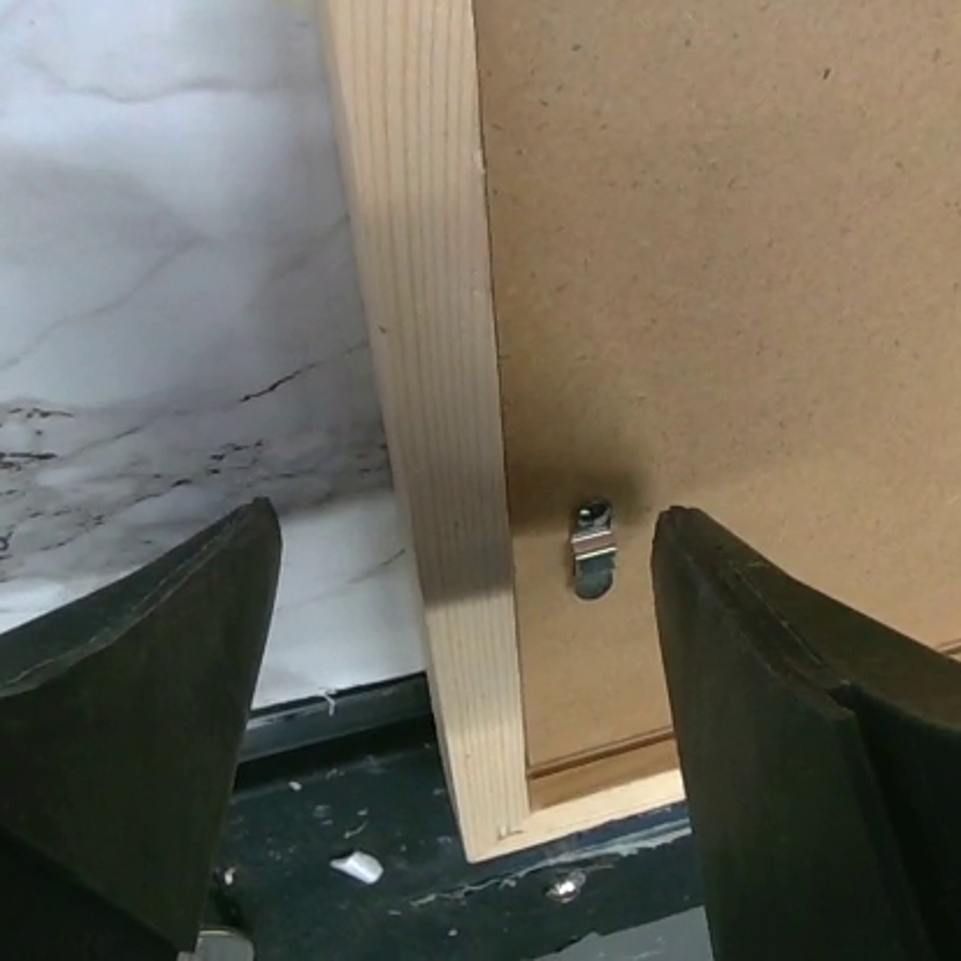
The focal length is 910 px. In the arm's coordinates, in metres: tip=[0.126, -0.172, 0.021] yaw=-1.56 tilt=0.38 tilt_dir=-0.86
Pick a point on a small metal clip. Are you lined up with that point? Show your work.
Small metal clip: at (593, 544)
Where the gripper would land: (470, 529)
Offset right in the image ≈ 0.024 m
Offset up in the image ≈ -0.015 m
Image right, in the arm's axes = (cos(yaw), sin(yaw)) = (cos(-1.56), sin(-1.56)) = (0.011, -1.000)
Image up, in the arm's axes = (-sin(yaw), cos(yaw)) = (1.000, 0.011)
Move = offset right · image right + offset up · image up = 0.024 · (0.011, -1.000) + (-0.015) · (1.000, 0.011) = (-0.015, -0.024) m
New position = tip + move = (0.126, -0.172) + (-0.015, -0.024) = (0.111, -0.196) m
Length of the move = √((-0.015)² + (-0.024)²) = 0.028 m
Lined up (within 0.02 m)? 0.028 ≥ 0.02, so no
